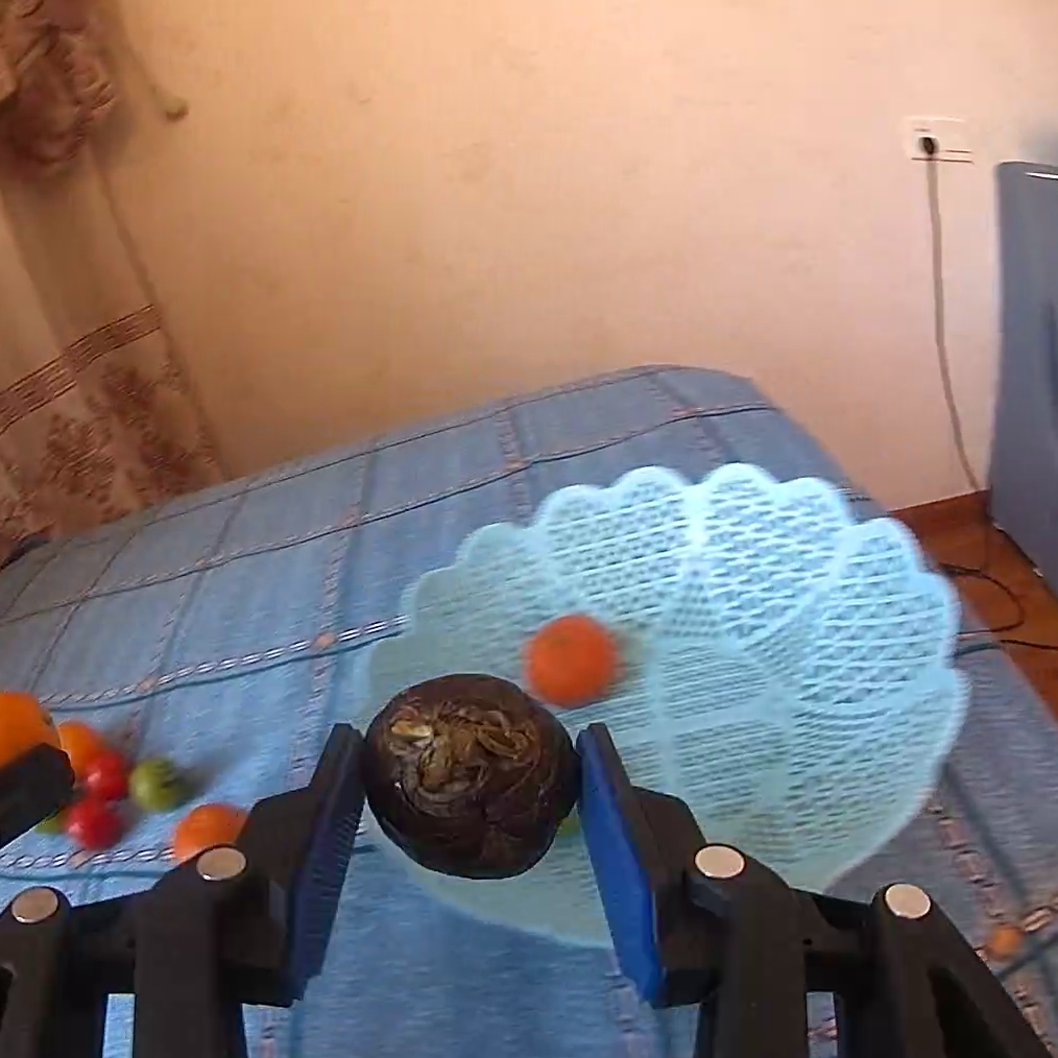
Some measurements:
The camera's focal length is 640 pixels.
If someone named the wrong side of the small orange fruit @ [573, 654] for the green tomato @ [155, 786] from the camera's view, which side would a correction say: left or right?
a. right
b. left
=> b. left
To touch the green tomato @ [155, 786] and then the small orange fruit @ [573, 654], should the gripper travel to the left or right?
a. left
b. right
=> b. right
